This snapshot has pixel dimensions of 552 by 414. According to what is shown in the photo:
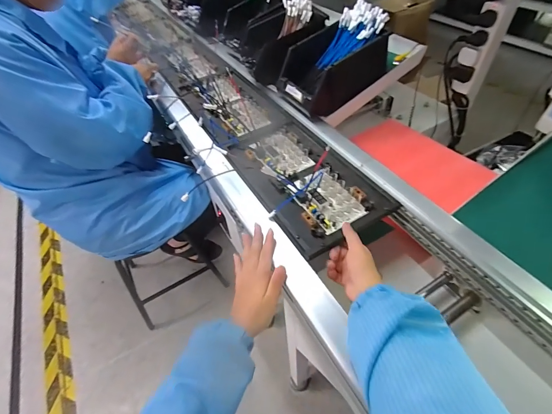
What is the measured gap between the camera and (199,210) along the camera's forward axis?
842mm

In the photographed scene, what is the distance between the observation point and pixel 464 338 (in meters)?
0.497

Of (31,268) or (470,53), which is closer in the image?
(470,53)

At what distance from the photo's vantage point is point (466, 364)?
288 mm

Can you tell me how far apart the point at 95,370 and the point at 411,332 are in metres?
1.190

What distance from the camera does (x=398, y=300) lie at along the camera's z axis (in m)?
0.342

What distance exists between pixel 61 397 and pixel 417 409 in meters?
1.252

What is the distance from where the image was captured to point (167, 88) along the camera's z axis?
84.7 centimetres

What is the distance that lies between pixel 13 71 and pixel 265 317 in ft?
2.100

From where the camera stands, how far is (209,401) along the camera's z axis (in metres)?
0.361

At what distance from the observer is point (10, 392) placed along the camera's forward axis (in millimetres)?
1063

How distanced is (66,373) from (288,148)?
1159mm

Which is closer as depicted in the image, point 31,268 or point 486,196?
point 486,196

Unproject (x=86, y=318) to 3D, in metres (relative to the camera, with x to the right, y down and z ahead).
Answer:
(-0.768, 0.450, 1.212)

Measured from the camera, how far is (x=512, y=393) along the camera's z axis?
1.443ft

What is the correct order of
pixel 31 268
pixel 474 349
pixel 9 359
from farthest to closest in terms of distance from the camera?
pixel 31 268 > pixel 9 359 > pixel 474 349

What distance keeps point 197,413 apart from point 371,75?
73.9cm

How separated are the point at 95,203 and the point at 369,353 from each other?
71.1cm

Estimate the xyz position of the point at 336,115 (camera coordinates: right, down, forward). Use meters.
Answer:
(0.148, -0.224, 0.729)

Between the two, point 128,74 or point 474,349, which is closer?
point 474,349

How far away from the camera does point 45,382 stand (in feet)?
3.498

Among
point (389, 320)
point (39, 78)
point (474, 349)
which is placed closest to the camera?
point (389, 320)

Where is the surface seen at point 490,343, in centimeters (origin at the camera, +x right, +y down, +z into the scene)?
(33.9, 21.5, 47.1)
